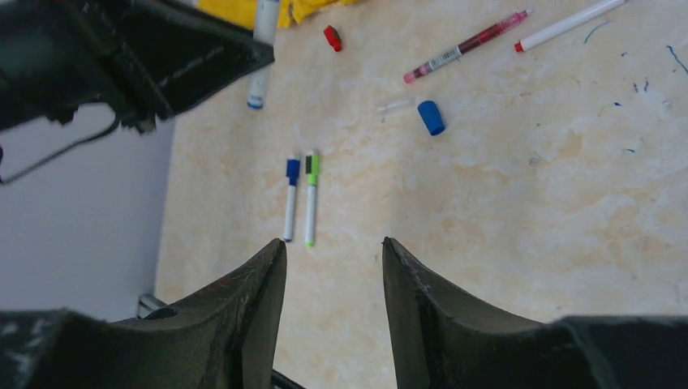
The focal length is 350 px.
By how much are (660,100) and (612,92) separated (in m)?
0.027

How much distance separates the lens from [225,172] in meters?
0.557

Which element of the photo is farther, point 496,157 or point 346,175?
point 346,175

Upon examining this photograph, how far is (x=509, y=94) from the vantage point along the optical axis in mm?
289

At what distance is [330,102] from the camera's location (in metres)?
0.422

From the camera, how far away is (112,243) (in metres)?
0.670

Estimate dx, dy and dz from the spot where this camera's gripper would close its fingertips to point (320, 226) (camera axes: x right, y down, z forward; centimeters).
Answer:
(-2.3, 1.4, 26.3)

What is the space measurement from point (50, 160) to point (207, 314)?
0.706m

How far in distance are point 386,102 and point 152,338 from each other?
1.159 feet

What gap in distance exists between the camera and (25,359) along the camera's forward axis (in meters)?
0.031

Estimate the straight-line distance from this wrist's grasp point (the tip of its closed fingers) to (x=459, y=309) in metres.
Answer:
0.078

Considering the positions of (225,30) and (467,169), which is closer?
(225,30)

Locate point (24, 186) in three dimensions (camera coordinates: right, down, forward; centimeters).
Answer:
(-52.5, -1.7, 57.0)

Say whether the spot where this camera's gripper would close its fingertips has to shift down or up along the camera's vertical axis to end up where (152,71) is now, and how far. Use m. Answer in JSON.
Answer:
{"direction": "up", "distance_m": 0.093}

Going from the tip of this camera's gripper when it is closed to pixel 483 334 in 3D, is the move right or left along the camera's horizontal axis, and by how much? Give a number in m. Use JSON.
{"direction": "right", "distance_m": 0.023}

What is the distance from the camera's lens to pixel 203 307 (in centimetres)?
7.7

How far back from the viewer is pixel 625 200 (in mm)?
234

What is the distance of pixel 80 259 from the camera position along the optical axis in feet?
2.082

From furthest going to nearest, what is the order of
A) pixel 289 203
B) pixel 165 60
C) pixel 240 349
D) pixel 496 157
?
1. pixel 289 203
2. pixel 496 157
3. pixel 165 60
4. pixel 240 349

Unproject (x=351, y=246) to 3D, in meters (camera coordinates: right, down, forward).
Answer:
(0.008, 0.054, 0.380)

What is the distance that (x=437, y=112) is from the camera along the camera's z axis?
323mm

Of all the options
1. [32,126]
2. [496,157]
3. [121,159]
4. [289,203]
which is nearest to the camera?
[496,157]

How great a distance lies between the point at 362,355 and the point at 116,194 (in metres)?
0.577

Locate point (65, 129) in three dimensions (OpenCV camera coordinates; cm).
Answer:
(-48.5, -11.8, 60.3)

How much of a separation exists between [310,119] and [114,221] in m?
0.482

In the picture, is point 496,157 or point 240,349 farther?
point 496,157

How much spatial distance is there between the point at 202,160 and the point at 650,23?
591 mm
